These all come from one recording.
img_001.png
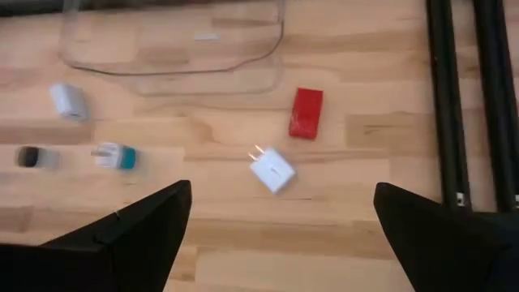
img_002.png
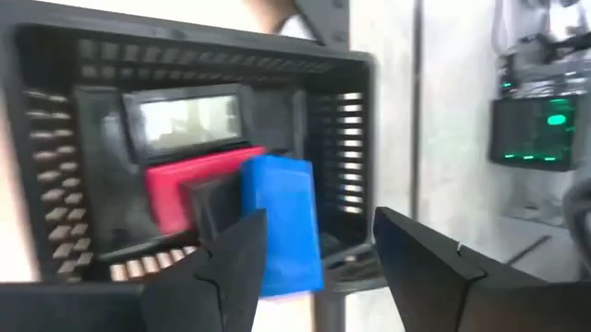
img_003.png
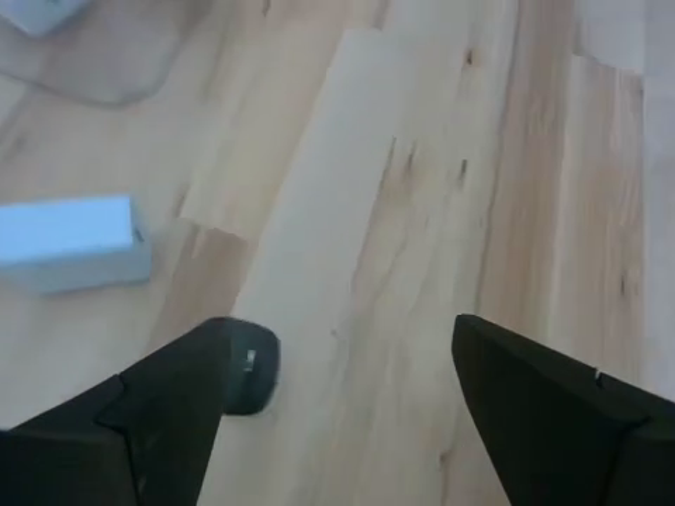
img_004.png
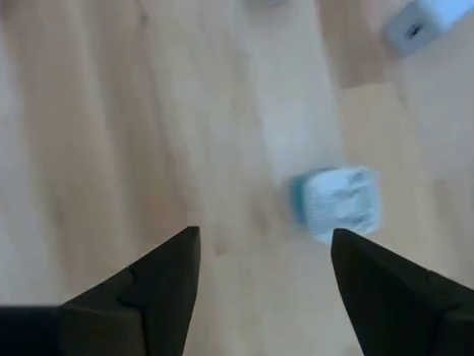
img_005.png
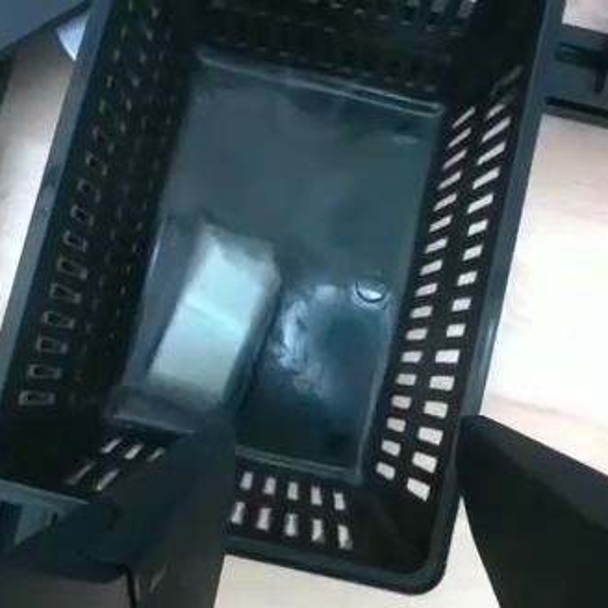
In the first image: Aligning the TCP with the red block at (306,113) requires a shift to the right.
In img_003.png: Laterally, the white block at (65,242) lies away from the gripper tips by 92mm left.
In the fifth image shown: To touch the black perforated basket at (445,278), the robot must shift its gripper 31mm right, 14mm up and 67mm forward.
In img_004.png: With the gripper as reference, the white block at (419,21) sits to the right.
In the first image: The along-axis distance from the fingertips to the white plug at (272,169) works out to 200mm.
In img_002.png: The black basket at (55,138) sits 104mm from the gripper's fingertips.
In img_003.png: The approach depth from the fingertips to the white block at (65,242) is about 49mm.
